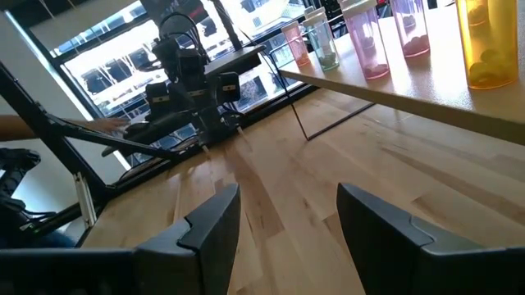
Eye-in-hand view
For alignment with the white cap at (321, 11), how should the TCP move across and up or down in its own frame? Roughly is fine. right: 7 centimetres, up: 11 centimetres
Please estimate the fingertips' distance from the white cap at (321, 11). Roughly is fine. around 36 centimetres
